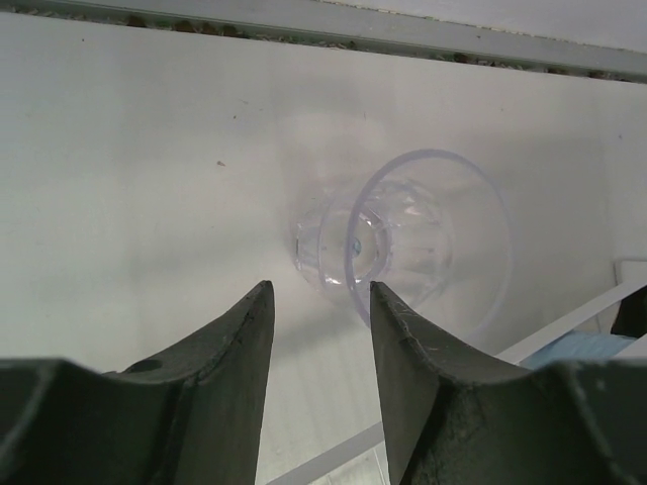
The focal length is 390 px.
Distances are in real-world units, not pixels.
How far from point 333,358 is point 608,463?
21.4 centimetres

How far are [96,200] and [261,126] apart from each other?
0.302ft

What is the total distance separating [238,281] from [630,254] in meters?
0.352

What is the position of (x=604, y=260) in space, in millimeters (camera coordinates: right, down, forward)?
(241, 15, 338)

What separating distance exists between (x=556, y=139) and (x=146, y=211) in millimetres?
307

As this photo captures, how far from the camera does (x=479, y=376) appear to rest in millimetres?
63

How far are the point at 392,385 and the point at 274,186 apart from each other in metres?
0.149

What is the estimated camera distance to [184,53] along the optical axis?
0.203m

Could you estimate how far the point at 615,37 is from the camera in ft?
1.109

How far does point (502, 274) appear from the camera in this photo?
291 millimetres

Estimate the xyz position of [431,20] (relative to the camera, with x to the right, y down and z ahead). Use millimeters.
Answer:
(74, -157, 276)

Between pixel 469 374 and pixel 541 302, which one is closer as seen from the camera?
pixel 469 374

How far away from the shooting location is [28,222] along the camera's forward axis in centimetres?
17.7

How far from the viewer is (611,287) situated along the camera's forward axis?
34.2 centimetres

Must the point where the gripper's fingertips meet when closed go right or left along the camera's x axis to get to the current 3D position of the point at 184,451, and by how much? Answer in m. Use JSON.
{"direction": "left", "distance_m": 0.020}

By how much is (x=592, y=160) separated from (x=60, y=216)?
38.6cm

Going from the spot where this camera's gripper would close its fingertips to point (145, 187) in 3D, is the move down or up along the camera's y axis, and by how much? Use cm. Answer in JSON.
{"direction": "up", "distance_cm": 4.7}

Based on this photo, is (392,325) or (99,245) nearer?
(392,325)

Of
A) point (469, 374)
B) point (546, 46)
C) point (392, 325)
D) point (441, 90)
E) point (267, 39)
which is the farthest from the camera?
point (546, 46)

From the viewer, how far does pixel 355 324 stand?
9.54 inches

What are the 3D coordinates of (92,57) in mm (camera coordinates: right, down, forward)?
(-112, -89, 187)

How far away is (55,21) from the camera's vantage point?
18.1cm

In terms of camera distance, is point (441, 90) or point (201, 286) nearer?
point (201, 286)

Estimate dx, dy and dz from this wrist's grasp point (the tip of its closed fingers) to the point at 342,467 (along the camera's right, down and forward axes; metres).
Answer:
(0.009, 0.086, 0.032)

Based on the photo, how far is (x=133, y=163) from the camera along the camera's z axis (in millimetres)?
194

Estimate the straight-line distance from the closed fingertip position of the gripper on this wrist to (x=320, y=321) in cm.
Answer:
8.9

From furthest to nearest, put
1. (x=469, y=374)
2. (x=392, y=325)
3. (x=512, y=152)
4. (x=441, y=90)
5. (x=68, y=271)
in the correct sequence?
(x=512, y=152)
(x=441, y=90)
(x=68, y=271)
(x=392, y=325)
(x=469, y=374)
